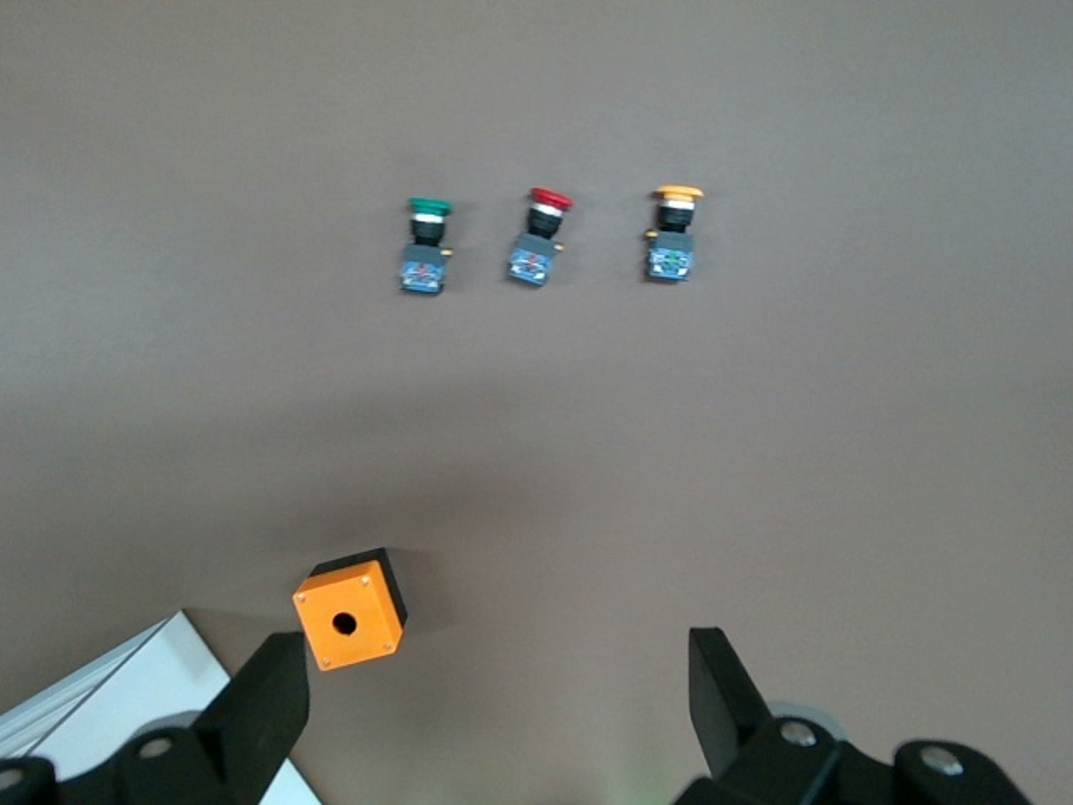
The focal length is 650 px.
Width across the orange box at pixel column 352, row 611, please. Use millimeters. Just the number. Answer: 89
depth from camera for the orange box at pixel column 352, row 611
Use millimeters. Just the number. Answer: 573
